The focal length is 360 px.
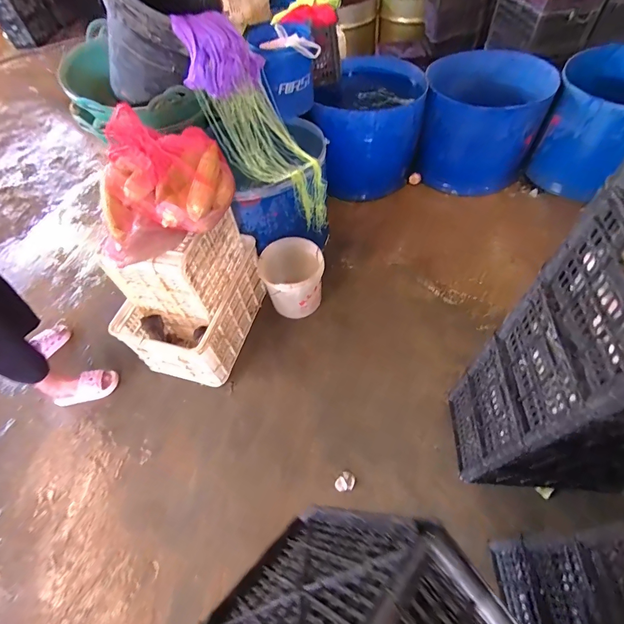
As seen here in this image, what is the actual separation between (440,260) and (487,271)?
20.7cm

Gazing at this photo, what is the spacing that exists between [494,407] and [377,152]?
1.33m

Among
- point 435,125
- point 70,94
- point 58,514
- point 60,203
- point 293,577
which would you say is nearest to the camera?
point 293,577

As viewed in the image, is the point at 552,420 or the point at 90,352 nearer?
the point at 552,420

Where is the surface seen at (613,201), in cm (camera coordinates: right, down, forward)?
(43.9, -16.1, 51.7)

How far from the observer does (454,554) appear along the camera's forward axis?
0.43m

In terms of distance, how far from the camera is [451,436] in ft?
3.81

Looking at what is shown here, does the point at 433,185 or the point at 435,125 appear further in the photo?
the point at 433,185

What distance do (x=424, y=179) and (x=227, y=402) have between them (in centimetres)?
149.3

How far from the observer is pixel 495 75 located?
5.716ft

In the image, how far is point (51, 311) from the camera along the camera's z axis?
1.64m

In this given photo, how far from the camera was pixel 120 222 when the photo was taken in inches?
36.64

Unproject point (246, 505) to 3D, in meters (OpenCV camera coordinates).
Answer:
(-0.204, 0.607, 1.114)

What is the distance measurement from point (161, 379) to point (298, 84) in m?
1.30

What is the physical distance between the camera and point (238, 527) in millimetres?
1079

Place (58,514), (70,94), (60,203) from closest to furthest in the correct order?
(58,514) < (70,94) < (60,203)

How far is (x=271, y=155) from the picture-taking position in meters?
1.35

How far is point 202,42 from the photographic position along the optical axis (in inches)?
42.33

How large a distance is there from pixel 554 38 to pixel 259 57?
1.47m

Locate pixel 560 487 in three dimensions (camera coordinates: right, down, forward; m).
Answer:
(0.722, 0.512, 1.033)

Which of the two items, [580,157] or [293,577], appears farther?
[580,157]

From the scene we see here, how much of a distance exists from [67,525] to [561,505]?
4.860ft

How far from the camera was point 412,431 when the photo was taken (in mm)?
1193
